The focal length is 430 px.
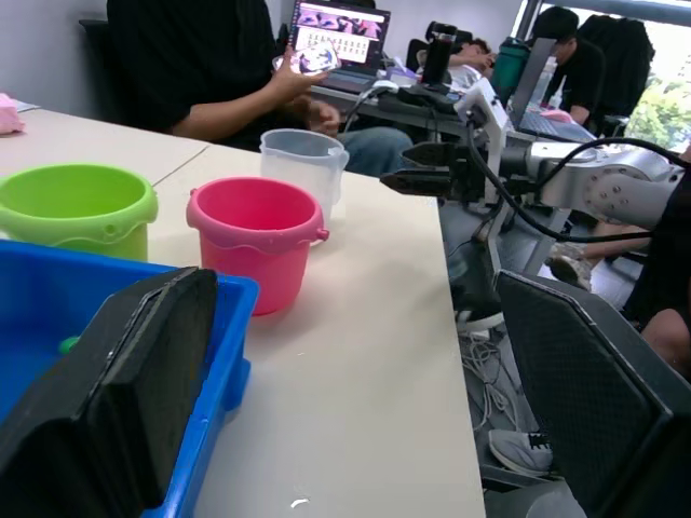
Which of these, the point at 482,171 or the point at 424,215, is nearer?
the point at 482,171

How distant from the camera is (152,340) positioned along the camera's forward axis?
64mm

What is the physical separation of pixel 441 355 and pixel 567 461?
33.5 centimetres

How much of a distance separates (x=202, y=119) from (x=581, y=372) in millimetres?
1016

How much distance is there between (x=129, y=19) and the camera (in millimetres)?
864

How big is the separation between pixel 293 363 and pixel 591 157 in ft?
1.077

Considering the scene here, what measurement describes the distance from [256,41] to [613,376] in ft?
3.761

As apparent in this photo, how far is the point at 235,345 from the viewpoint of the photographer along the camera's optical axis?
0.243 metres

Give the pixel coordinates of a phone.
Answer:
[313,56]

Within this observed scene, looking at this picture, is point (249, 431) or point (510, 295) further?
point (249, 431)

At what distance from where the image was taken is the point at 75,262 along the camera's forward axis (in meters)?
0.293

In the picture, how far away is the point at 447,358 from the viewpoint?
0.398m

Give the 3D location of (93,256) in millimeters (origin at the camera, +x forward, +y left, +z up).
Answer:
(298, 175, 2)

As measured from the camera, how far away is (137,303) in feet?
0.232

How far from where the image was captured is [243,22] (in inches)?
38.18

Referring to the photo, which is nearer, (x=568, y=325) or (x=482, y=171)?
(x=568, y=325)

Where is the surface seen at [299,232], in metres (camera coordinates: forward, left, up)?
(0.348, 0.034, 0.021)

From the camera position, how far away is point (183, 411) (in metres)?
0.077
